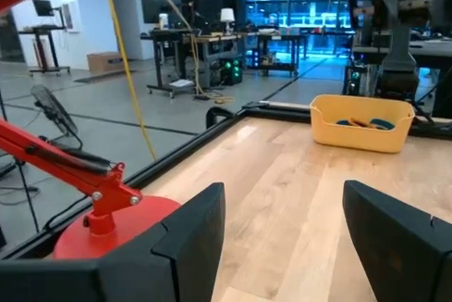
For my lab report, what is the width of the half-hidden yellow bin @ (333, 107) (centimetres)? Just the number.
18.6

